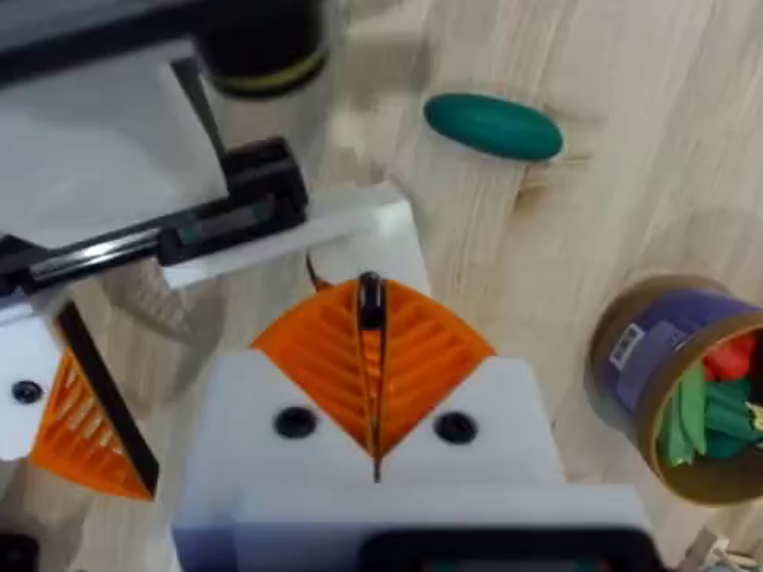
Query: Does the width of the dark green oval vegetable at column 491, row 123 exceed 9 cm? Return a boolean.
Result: false
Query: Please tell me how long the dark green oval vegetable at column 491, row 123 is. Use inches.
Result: 3.5 in
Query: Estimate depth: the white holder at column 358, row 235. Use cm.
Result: 20.3 cm
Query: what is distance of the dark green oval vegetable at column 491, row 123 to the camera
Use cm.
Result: 35.0 cm
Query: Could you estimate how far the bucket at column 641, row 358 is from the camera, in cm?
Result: 38.4 cm
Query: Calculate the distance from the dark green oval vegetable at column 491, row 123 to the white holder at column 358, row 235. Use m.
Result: 0.185 m
